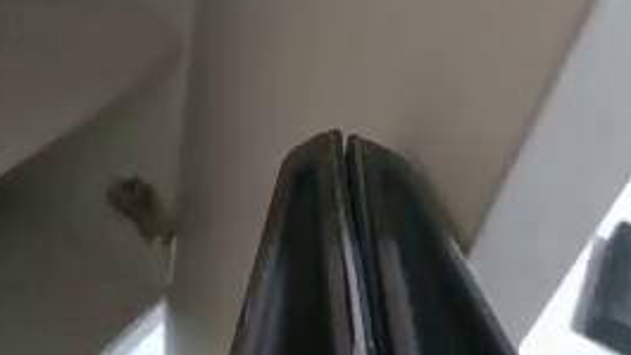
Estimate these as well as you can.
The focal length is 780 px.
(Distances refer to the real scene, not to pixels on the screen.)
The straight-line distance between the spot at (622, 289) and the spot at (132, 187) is 66.0 cm.
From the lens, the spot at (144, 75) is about 47.7 cm away.
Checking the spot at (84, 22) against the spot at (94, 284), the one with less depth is the spot at (84, 22).
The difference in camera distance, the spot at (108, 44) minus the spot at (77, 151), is -13.6 cm.
